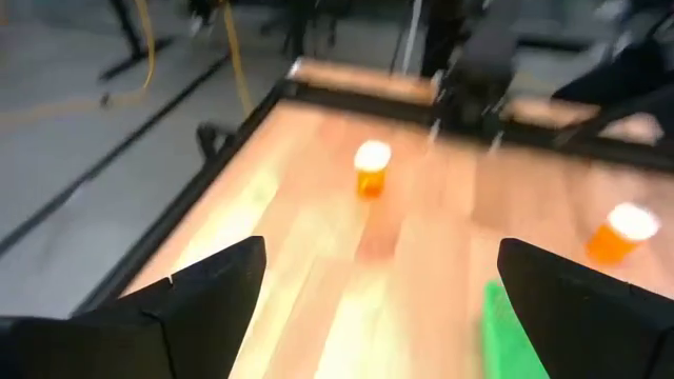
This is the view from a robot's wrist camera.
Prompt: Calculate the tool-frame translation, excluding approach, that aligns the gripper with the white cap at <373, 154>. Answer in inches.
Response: You'd move 1.4 in right and 2.2 in down.

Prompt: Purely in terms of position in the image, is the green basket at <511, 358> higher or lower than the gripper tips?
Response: In the image, the green basket at <511, 358> appears lower than the gripper tips.

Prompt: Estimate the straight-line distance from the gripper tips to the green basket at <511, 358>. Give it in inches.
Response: The gap is 13.1 in.

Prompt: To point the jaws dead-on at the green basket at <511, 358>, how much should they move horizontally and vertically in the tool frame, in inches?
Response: Go 6.6 in right and 8.9 in down.

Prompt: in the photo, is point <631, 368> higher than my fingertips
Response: No.

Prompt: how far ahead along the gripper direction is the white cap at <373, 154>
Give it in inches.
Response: The white cap at <373, 154> is 14.6 in ahead.

